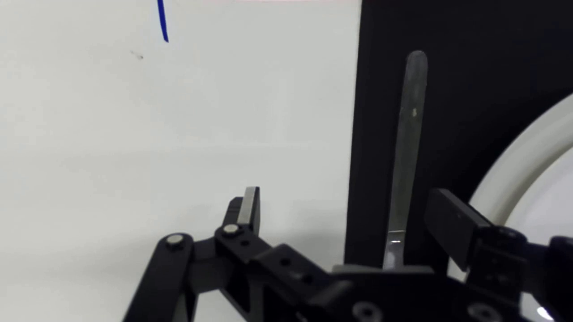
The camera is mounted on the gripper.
**Question:** distance from the spot at (390, 184) to the silver knife seen at (408, 147)?
**Answer:** about 2.6 cm

**Question:** How much distance separates the camera from the spot at (530, 52)?
**Answer:** about 17.9 cm

**Question:** What is the depth value of the black placemat seen at (373, 89)?
**Answer:** about 17.7 cm

**Question:** How far does the camera sit from the silver knife seen at (408, 147)?
**Answer:** about 18.8 cm

**Question:** how much farther is the spot at (390, 184) compared to the spot at (121, 117)
**Answer:** about 2.8 cm

**Question:** Depth estimate for the spot at (46, 154), please.
**Answer:** about 16.9 cm

**Question:** If I'm looking through this camera, how far away is the spot at (66, 195)?
**Answer:** about 17.6 cm

